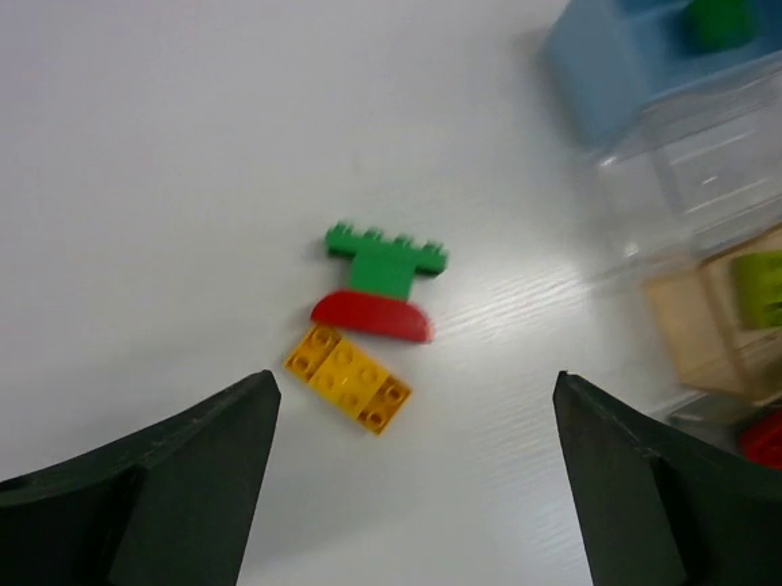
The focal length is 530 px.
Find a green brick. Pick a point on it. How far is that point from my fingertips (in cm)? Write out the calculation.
Where the fingertips would meet: pixel (414, 384), depth ≈ 14.9 cm
Green brick: pixel (771, 280), depth ≈ 31.9 cm
Forward = object depth − fingertip depth = 31.9 − 14.9 = 17.0 cm
Right of the fingertips ≈ 20.9 cm
Down from the fingertips ≈ -4.1 cm
Distance = √(forward² + right² + down²) = √(17.0² + 20.9² + (-4.1)²) = 27.3 cm
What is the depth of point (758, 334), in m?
0.34
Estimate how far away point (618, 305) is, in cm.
32.5
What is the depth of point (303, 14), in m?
0.30
